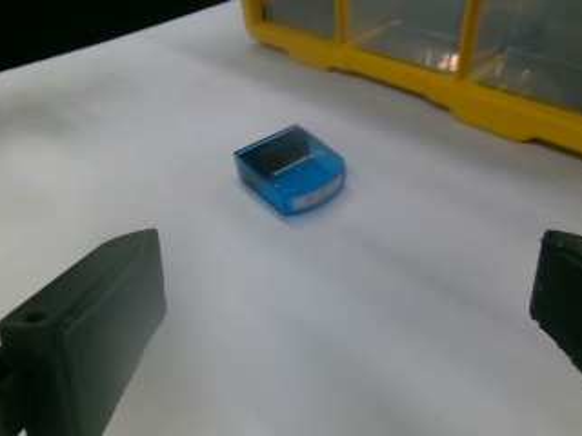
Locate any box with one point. (290, 169)
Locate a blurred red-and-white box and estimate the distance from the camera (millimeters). not in view
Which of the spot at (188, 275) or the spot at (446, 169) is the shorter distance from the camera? spot at (188, 275)
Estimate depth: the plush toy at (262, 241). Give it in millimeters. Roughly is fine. not in view
